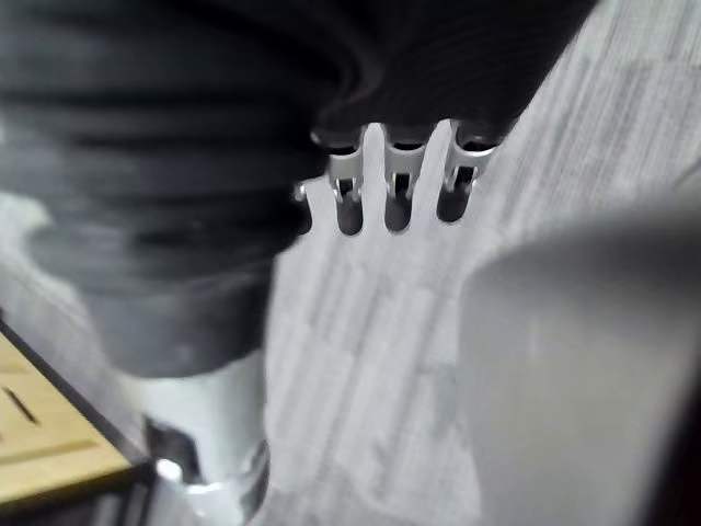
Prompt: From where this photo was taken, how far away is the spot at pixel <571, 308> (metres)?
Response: It's 0.178m away.

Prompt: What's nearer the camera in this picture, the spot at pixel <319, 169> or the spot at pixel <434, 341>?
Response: The nearer one is the spot at pixel <319, 169>.

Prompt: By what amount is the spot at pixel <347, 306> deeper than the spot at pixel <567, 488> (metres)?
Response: Roughly 0.524m.

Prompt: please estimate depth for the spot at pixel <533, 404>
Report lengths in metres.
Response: I'd say 0.185m.

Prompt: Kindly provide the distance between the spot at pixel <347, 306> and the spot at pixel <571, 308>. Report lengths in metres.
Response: About 0.515m, straight-line.

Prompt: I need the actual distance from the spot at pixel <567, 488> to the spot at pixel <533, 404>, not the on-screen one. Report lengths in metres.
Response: They're about 0.041m apart.

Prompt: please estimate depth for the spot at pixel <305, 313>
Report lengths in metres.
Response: Depth: 0.717m.

